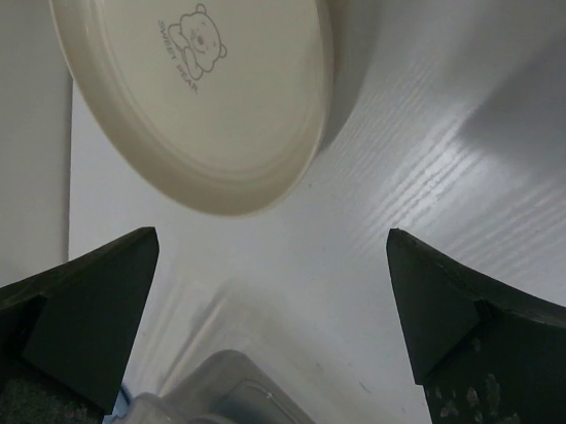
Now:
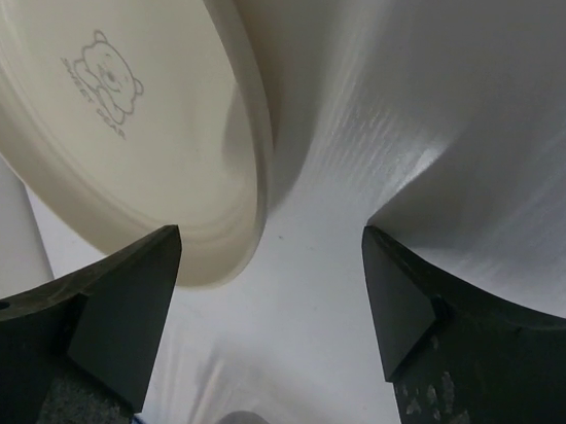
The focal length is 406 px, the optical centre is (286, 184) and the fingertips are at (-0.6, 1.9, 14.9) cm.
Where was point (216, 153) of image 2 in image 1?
[277, 110]
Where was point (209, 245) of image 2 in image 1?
[246, 187]
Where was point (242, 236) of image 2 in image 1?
[284, 177]
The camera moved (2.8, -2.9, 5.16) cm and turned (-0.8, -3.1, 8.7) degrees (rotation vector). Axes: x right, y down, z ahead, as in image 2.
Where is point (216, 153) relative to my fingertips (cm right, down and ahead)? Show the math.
Same point in image 1: (277, 110)
Lens distortion: small
Corrected for the turn = (277, 110) rotated by (0.8, 3.1, -8.7) degrees = (287, 105)
Shift in x = 287 - 216 = 71 px
Pixels from centre = 287 - 286 = 1 px
Depth = (focal length * move right - pixels from centre * move ahead) / shift = (406 * 2.8 - 1 * 5.16) / 71 = (1136.8 - 5.16) / 71 = 1131.64 / 71 = 15.9 cm
Right of the camera = (x - centre x) * depth / focal length = (216 - 286) * 15.9 / 406 = -2.7 cm
Down from the camera = (y - centre y) * depth / focal length = (153 - 184) * 15.9 / 406 = -1.2 cm
From the fingertips = (right, down, depth) - fingertips = (-2.7, -1.2, 15.9) - (-0.6, 1.9, 14.9) = (-2.1, -3.1, 1.0) cm
Between the fingers? no
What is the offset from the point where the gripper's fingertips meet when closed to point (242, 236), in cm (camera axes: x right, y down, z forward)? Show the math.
Same point in image 1: (284, 177)
Lens distortion: small
Corrected for the turn = (284, 177) rotated by (0.8, 3.1, -8.7) degrees = (304, 170)
Shift in y = 170 - 236 = -66 px
Pixels from centre = 170 - 184 = -14 px
Depth = (focal length * move down - pixels from centre * move ahead) / shift = (406 * (-2.9) - (-14) * 5.16) / (-66) = (-1177.4 - (-72.24)) / (-66) = -1105.16 / (-66) = 16.7 cm
Right of the camera = (x - centre x) * depth / focal length = (242 - 286) * 16.7 / 406 = -1.8 cm
Down from the camera = (y - centre y) * depth / focal length = (236 - 184) * 16.7 / 406 = 2.1 cm
From the fingertips = (right, down, depth) - fingertips = (-1.8, 2.1, 16.7) - (-0.6, 1.9, 14.9) = (-1.2, 0.2, 1.8) cm
Between the fingers? maybe
